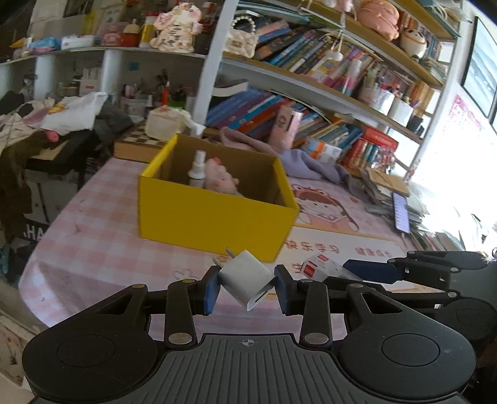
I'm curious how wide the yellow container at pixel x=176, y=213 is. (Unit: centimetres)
23.5 cm.
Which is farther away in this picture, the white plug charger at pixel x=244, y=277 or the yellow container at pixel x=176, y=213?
The yellow container.
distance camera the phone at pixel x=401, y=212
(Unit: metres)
0.692 m.
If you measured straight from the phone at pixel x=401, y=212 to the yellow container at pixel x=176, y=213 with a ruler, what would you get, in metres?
0.736 m.
